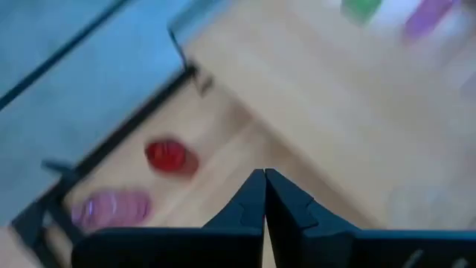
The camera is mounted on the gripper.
[request] If this image were spun half a turn, would the gripper appear left of the pink vase at column 111, row 208?
[reply] yes
[request] If the photo were rotated a quarter turn clockwise, would the pink vase at column 111, row 208 end up nearer the bottom or top?
[reply] top
